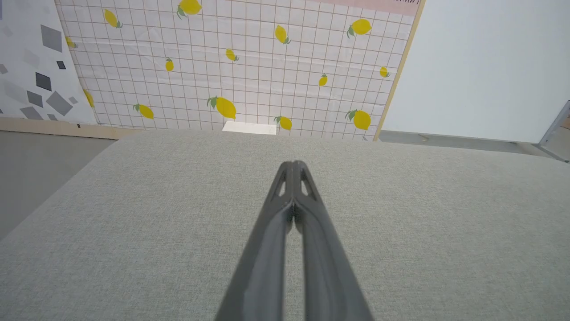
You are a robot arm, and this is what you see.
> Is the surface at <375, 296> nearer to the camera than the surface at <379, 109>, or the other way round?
The surface at <375, 296>.
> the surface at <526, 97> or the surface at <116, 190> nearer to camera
The surface at <116, 190>.
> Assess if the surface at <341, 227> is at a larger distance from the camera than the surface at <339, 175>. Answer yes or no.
No.
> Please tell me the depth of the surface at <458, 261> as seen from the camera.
23.3 cm.
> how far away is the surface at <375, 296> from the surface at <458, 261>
11.5 cm.
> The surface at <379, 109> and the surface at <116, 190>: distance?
94.8 cm.
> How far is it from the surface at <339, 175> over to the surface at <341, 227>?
10.2 cm.
